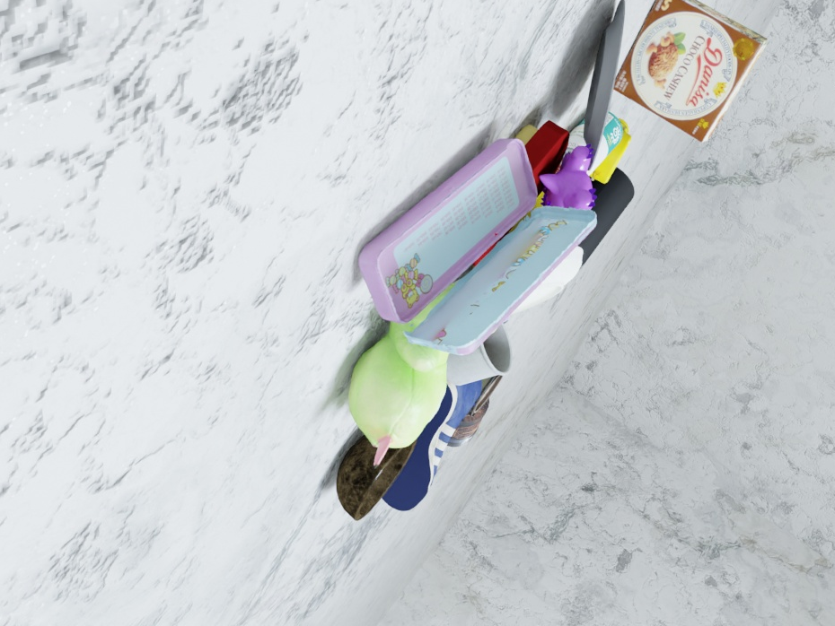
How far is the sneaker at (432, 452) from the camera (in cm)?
113.0
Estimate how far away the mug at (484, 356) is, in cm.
101.2
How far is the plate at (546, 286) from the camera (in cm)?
91.9
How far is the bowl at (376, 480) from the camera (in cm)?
99.3
